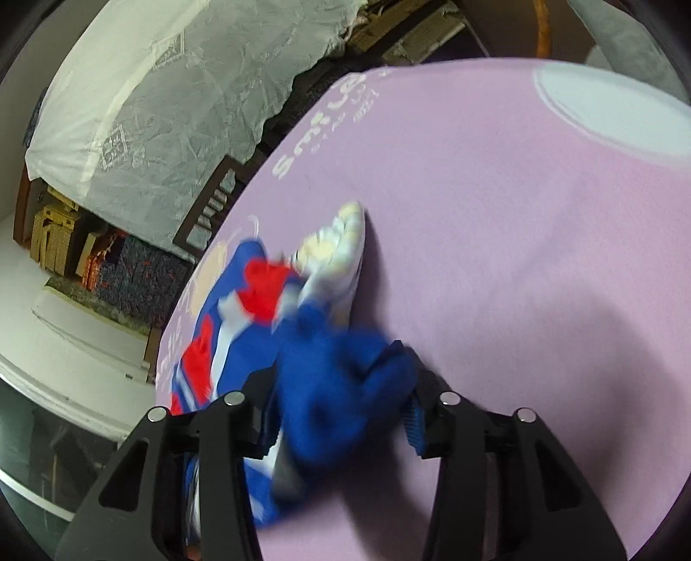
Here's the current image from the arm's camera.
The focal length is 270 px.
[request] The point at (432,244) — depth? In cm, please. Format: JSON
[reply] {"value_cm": 13}
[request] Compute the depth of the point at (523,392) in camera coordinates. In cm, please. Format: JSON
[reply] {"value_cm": 7}
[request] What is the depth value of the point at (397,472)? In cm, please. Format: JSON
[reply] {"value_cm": 9}
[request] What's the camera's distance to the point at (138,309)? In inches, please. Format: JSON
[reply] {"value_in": 48}
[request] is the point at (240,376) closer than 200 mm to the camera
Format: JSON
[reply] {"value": true}
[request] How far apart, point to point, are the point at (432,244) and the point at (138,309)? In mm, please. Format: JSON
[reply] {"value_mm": 1670}
